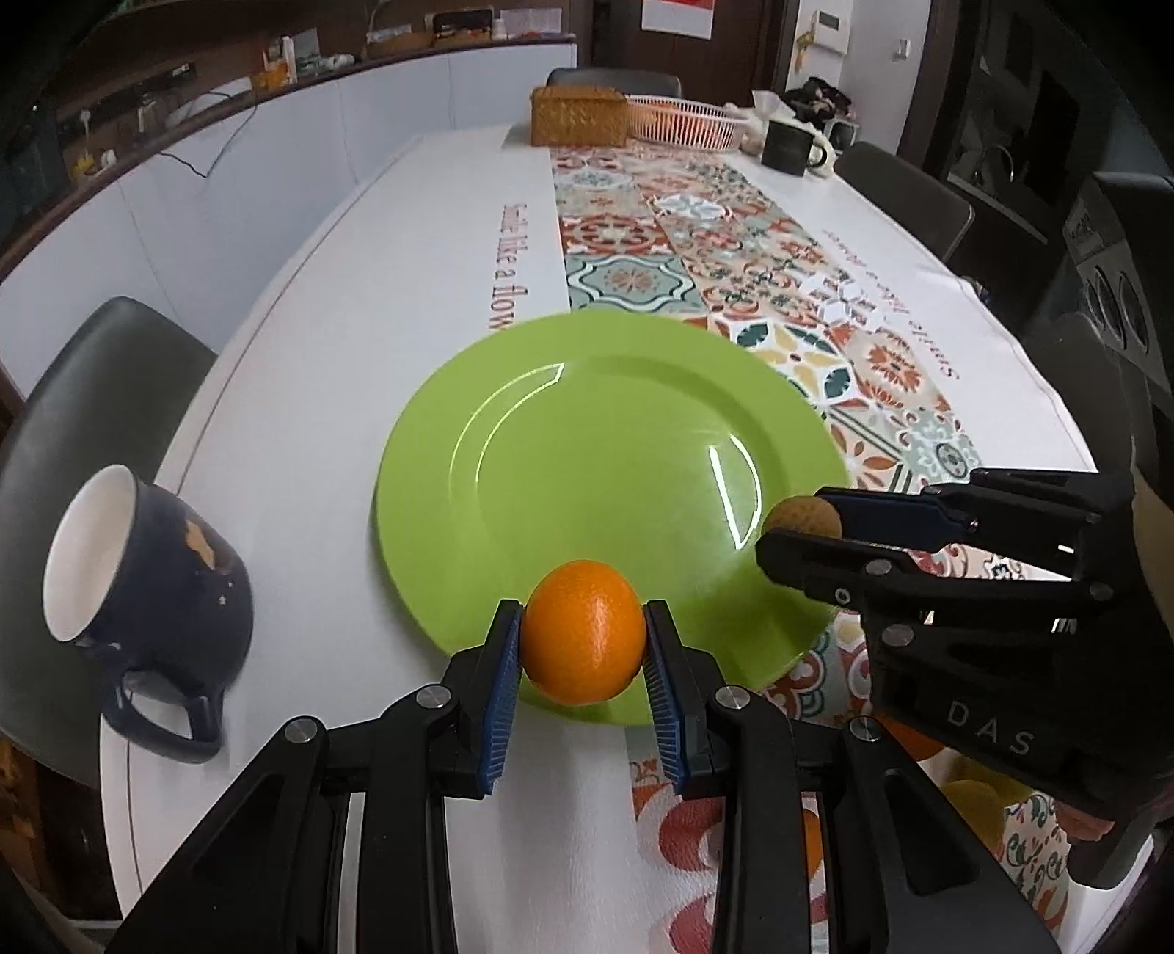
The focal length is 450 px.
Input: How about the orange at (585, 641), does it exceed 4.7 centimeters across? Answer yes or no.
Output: No
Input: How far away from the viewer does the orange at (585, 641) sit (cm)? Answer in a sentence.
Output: From the lens, the orange at (585, 641) is about 10.0 centimeters away.
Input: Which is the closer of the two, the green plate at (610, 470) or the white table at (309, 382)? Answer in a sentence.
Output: Of the green plate at (610, 470) and the white table at (309, 382), the shallower in depth is the green plate.
